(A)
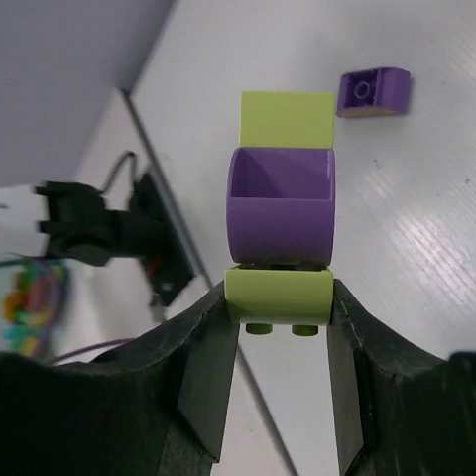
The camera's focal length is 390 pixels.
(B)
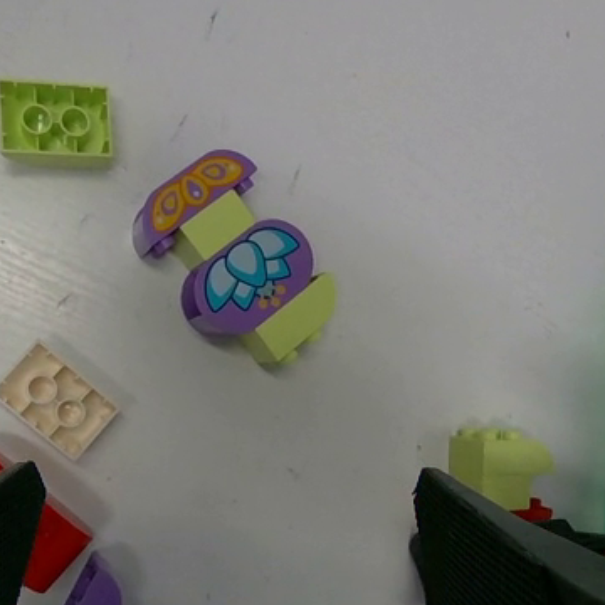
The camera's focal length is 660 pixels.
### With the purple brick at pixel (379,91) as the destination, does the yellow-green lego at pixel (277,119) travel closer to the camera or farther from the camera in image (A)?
farther

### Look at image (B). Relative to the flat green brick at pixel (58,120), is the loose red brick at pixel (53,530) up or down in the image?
down

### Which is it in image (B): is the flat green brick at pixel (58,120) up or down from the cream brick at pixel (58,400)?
up

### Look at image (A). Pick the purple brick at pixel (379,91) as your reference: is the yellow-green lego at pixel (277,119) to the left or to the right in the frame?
left

